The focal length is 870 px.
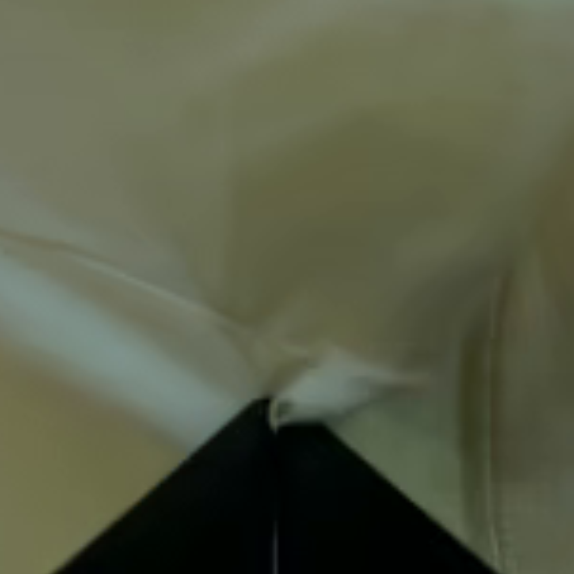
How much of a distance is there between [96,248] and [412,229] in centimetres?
7.3

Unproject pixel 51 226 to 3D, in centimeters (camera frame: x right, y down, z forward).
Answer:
(-5.6, -1.4, 20.5)

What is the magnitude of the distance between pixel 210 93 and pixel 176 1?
0.85 inches

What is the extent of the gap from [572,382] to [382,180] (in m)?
0.06

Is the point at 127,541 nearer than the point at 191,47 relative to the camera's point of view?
Yes

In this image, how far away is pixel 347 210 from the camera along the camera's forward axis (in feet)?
0.65

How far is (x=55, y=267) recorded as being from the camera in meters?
0.20

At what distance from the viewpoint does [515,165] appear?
192mm

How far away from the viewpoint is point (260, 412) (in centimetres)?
15.8

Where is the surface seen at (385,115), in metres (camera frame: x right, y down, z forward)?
(0.022, -0.038, 0.194)

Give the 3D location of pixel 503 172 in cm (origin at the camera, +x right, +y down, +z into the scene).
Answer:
(4.7, -2.5, 19.1)

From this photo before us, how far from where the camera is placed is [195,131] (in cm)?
20.1

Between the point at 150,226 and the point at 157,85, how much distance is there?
0.106 ft

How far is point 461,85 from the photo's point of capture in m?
0.19

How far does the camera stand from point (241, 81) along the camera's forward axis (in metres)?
0.20

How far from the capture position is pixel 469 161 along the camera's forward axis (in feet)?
0.63

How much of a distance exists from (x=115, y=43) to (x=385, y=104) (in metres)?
0.06

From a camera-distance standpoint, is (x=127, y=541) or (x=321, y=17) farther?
(x=321, y=17)

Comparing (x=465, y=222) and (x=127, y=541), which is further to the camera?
(x=465, y=222)

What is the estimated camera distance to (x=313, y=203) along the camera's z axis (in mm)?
198

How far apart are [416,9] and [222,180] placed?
2.20 inches
